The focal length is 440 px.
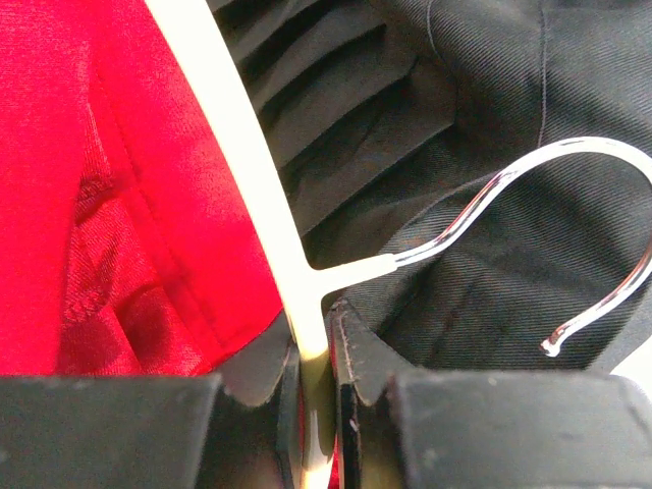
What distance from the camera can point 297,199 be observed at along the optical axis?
24.8 centimetres

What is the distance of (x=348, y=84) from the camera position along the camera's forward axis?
0.783 ft

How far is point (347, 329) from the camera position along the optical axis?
107 millimetres

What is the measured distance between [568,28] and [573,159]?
0.04 metres

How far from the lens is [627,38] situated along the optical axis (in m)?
0.14

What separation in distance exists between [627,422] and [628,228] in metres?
0.13

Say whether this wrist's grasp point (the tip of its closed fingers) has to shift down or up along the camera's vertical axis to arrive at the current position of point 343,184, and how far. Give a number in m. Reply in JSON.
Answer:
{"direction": "up", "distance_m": 0.050}

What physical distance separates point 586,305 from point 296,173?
16.7cm

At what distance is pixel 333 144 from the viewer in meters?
0.24

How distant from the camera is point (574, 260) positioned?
14.5cm

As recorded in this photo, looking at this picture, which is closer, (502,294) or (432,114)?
(502,294)

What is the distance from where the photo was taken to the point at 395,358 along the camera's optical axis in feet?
0.29

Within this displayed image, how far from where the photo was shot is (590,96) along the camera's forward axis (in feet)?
0.47

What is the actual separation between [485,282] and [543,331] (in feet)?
0.08

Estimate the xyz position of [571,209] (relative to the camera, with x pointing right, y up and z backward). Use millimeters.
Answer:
(83, 12, -147)

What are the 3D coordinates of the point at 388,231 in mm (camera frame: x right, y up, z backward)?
(25, 5, -174)

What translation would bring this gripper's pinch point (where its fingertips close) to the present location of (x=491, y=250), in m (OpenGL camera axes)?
(0.064, 0.018, -0.013)

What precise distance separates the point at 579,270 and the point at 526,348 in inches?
1.22

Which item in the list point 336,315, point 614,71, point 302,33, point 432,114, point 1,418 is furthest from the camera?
point 302,33

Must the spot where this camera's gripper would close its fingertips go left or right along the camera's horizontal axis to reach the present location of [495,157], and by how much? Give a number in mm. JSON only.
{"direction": "right", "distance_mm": 68}

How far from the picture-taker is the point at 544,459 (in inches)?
1.17

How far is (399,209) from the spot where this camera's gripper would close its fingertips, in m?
0.06

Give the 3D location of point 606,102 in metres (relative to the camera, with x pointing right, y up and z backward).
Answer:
(0.090, 0.046, -0.141)

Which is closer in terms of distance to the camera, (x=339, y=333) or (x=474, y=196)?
(x=339, y=333)

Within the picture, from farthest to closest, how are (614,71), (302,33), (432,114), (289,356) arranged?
(302,33)
(432,114)
(614,71)
(289,356)

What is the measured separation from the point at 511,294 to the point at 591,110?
0.07 m

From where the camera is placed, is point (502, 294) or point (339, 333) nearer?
point (339, 333)
